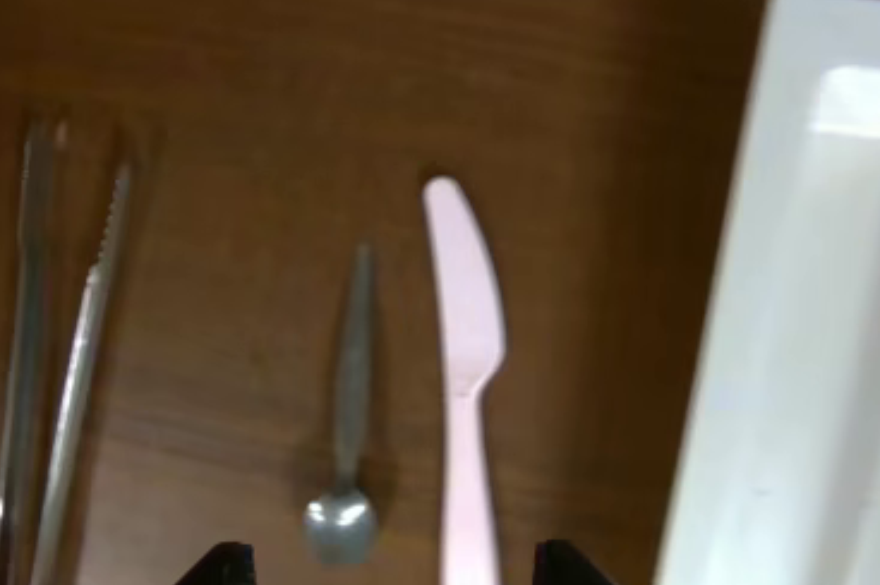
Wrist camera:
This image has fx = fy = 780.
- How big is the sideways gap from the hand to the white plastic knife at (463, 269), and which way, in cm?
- Right: 2.4 centimetres.
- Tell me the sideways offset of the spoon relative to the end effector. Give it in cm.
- Left: 2.3 centimetres.
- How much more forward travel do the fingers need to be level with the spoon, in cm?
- Approximately 16.9 centimetres.
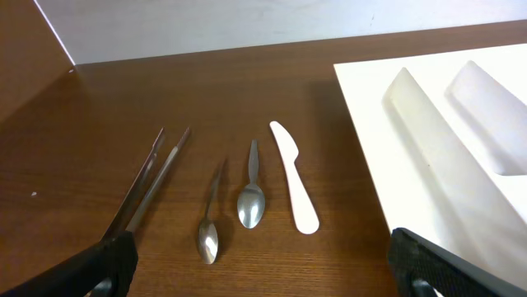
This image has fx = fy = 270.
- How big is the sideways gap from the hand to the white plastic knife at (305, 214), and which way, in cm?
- Right: 4.1 centimetres.
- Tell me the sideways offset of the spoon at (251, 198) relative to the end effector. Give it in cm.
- Left: 1.3 centimetres.
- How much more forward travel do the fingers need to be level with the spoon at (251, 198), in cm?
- Approximately 15.3 centimetres.
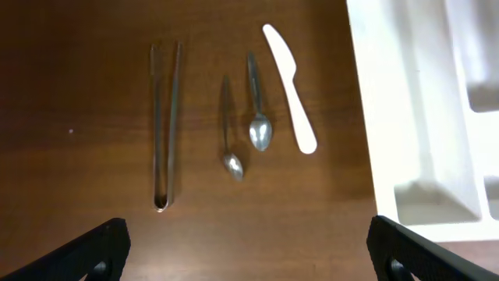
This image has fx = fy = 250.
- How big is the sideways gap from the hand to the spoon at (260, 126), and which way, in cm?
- Right: 1.3 centimetres.
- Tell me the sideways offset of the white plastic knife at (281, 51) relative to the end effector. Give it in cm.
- Right: 4.0 centimetres.
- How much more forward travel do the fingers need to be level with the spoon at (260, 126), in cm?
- Approximately 21.7 centimetres.
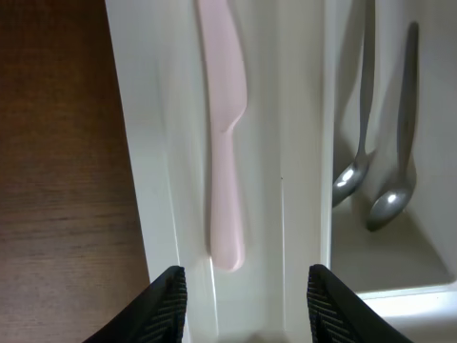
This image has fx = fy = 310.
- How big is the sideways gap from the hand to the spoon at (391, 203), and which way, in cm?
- Right: 9.7 centimetres.
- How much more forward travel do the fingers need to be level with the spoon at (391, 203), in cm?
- Approximately 10.7 centimetres.
